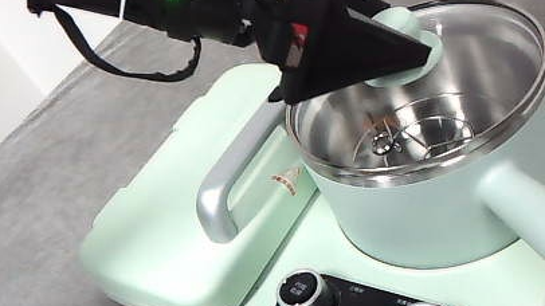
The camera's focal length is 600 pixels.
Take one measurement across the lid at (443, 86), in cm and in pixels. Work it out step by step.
True span ~ 15.2 cm
Opposite edges: (332, 178), (529, 16)
Span in the image = sqrt((529 - 332)**2 + (178 - 16)**2) = 255 px
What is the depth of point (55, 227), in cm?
70.7
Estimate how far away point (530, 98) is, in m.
0.32
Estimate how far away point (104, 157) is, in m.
0.77
